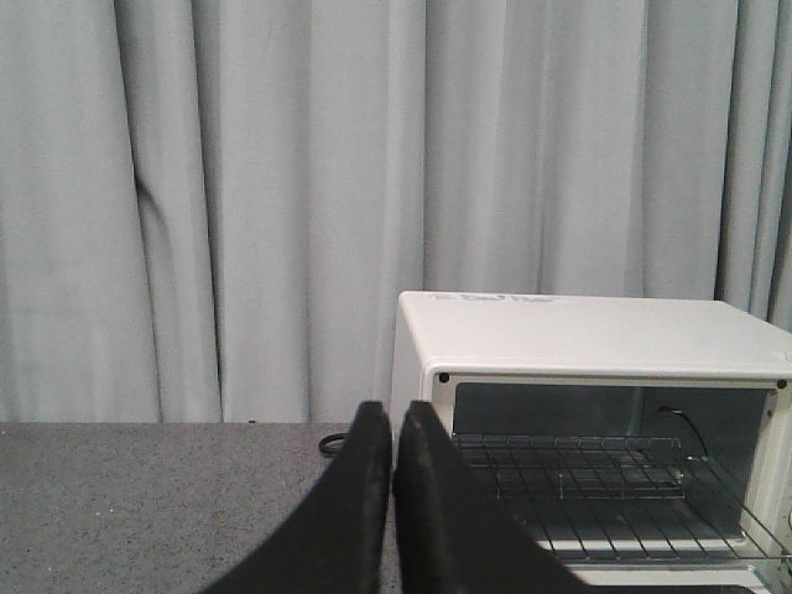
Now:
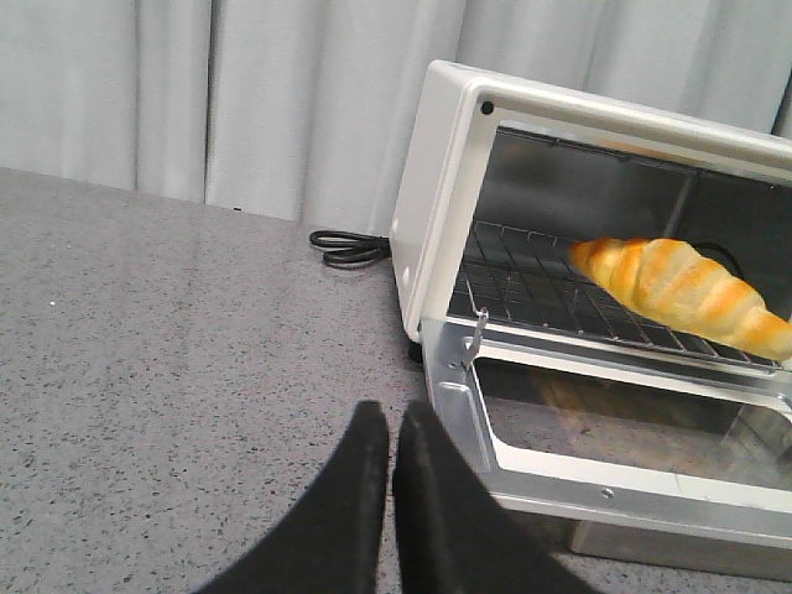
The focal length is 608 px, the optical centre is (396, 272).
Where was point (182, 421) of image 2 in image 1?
out of view
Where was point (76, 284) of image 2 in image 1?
[121, 555]
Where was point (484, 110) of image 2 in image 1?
[442, 380]
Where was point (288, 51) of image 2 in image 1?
[280, 284]
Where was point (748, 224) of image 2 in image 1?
[699, 393]
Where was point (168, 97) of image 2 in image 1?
[182, 338]
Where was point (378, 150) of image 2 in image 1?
[369, 348]
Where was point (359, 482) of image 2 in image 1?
on the gripper
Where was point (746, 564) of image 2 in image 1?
out of view
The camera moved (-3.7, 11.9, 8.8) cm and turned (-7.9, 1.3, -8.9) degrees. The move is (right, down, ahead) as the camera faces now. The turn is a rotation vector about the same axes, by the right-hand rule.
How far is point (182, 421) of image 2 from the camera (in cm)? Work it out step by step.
Match in image 1: out of view, so can't triangulate
Estimated depth: about 34.0 cm
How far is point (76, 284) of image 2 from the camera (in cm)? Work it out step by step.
Match in image 1: (121, 555)
Lens distortion: small
With the camera's turn undone = (121, 555) rotated by (7.9, -1.3, 8.9) degrees = (85, 417)
Shift in y = 417 - 284 = 133 px
Pixels from centre = 417 - 272 = 145 px
Depth = (focal length * move down - pixels from centre * move ahead) / shift = (608 * 11.9 - 145 * 8.8) / 133 = (7235.2 - 1276) / 133 = 5959.2 / 133 = 44.8 cm
